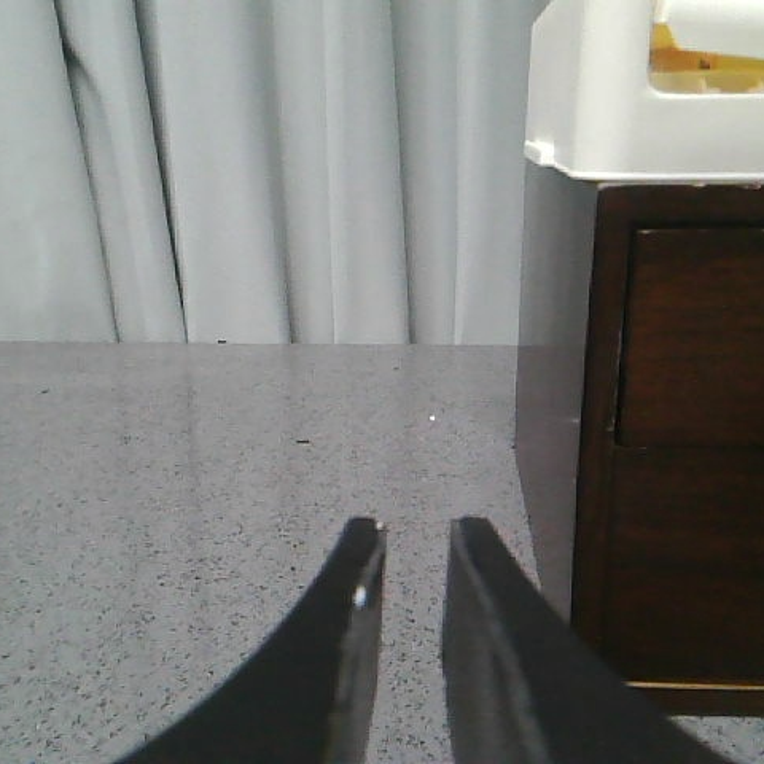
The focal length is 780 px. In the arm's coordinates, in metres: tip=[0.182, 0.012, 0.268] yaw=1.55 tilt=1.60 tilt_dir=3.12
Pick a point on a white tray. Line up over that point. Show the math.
White tray: pixel (670, 129)
Going straight down, the gripper lands: below the picture
Error right in the picture ≈ 0.085 m
Error up in the picture ≈ 0.161 m
Picture right, in the arm's axes = (cos(yaw), sin(yaw)) = (cos(1.55), sin(1.55)) = (0.021, 1.000)
Picture up, in the arm's axes = (-sin(yaw), cos(yaw)) = (-1.000, 0.021)
Move = error right * picture right + error up * picture up = 0.085 * (0.021, 1.000) + 0.161 * (-1.000, 0.021) = (-0.159, 0.088) m
Goal = tip + move = (0.182, 0.012) + (-0.159, 0.088) = (0.023, 0.100) m
Distance to move = sqrt((-0.159)^2 + 0.088^2) = 0.182 m
Lined up already (within 0.02 m)? 0.182 >= 0.02, so no
